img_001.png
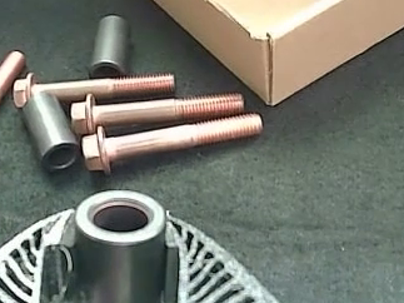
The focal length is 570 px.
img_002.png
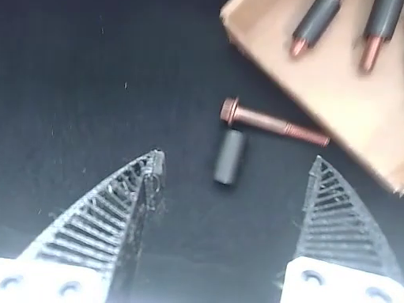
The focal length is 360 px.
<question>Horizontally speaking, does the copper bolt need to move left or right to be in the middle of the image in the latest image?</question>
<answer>Left.</answer>
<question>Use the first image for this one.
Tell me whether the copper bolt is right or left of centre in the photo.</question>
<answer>Left.</answer>
